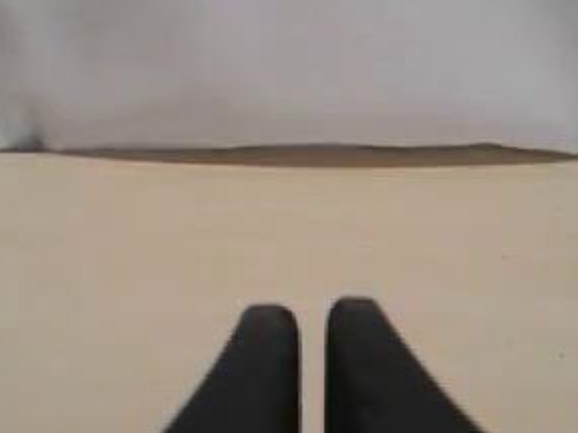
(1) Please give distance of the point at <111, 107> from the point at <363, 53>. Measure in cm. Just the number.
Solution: 19.6
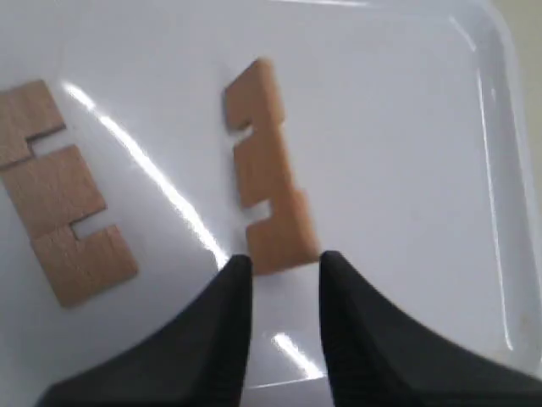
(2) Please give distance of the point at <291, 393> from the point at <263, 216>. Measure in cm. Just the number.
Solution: 6.8
